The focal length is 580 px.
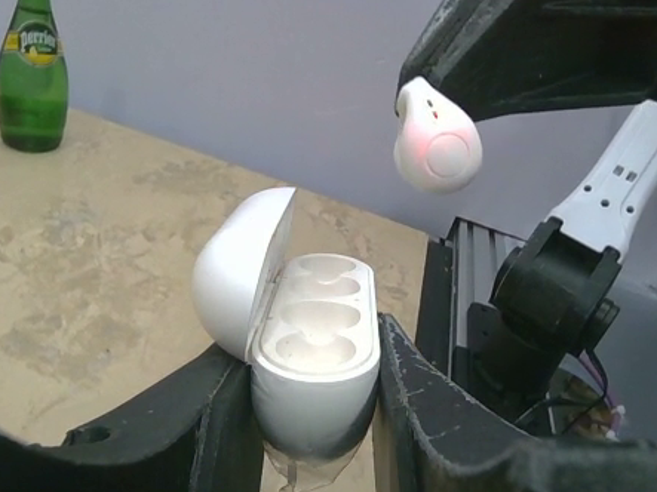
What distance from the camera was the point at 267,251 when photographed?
109 mm

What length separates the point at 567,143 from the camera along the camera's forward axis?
2.245ft

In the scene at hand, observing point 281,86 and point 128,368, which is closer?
point 128,368

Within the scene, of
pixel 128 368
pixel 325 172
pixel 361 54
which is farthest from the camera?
pixel 325 172

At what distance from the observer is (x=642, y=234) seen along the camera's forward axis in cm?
70.9

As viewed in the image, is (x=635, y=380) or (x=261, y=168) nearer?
(x=635, y=380)

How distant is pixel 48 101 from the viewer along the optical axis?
60.4 centimetres

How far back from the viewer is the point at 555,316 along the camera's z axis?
1.377ft

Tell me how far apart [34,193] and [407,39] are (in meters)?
0.432

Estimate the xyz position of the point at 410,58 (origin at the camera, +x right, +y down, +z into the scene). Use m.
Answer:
(0.018, -0.040, 0.123)

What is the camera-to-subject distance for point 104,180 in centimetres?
62.3

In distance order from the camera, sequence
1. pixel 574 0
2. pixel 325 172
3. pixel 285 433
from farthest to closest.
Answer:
pixel 325 172 > pixel 574 0 > pixel 285 433

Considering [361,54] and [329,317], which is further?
[361,54]

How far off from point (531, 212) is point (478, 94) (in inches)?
25.61

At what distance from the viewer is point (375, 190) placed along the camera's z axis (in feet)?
2.504

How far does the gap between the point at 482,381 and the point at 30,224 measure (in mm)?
424

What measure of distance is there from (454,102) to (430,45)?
0.013 meters

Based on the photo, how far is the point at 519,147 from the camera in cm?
70.0

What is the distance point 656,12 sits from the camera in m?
0.143

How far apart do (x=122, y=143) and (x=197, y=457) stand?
68.9 cm

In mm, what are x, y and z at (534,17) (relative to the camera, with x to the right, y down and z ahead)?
(47, -52, 128)

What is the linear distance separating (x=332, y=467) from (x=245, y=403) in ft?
0.079

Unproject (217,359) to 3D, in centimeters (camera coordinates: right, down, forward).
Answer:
(-2.0, 2.1, 10.8)
